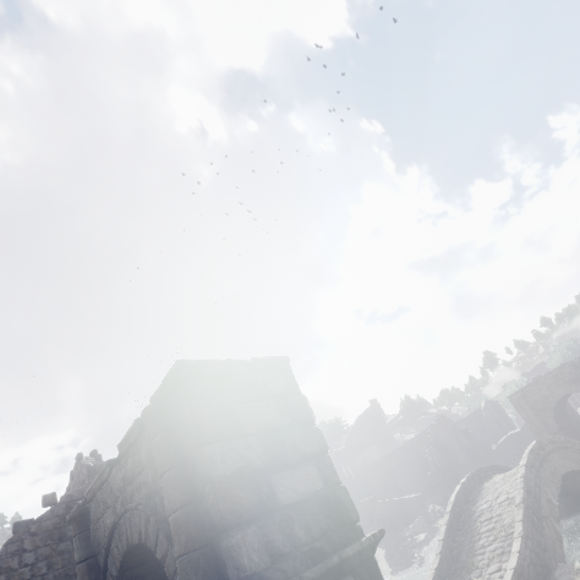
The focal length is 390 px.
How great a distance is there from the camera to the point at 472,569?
13079 mm

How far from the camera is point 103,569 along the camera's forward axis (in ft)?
28.4

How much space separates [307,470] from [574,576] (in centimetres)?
959

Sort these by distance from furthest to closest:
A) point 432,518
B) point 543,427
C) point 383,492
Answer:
point 383,492 > point 432,518 > point 543,427

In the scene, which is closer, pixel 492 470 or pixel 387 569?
pixel 492 470

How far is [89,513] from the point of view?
9901 millimetres

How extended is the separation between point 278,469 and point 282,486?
33 centimetres

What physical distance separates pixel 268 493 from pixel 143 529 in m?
3.05

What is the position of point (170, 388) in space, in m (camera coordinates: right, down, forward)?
(-2.07, 1.83, 6.90)

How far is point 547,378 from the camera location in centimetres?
2848

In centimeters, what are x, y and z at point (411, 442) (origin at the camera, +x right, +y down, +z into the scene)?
(1583, 2037, 4833)

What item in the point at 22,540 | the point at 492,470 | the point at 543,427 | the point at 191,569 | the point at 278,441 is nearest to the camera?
the point at 191,569

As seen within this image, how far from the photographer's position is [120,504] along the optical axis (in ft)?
27.4

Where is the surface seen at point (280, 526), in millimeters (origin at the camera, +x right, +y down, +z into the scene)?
(-133, 3760, 5835)

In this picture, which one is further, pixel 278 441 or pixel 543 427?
pixel 543 427

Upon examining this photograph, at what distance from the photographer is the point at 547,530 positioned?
1258 centimetres

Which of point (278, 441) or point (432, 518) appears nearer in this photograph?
point (278, 441)

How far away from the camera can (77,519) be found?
981 centimetres

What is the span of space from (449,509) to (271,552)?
559 inches

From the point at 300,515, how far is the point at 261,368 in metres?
2.75

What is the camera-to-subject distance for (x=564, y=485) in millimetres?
18220

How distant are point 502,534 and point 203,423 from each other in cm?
1354

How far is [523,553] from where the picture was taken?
36.9 ft
